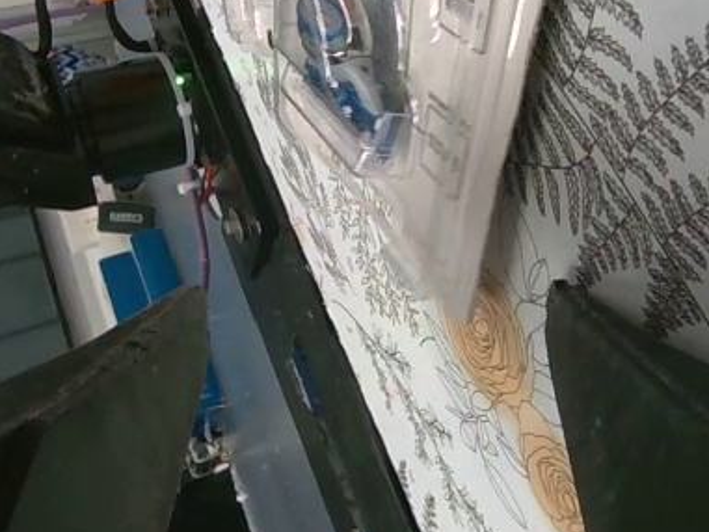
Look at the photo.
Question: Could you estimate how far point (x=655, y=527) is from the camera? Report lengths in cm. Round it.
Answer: About 9cm from the camera.

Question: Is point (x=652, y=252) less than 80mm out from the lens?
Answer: no

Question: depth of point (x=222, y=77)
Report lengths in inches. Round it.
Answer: I'd say 14in.

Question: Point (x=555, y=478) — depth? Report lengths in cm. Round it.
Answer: 18cm.

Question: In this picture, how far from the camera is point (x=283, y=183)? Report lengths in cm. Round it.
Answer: Maybe 31cm.

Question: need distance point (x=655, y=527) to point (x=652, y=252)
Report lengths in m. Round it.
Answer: Just about 0.05m.

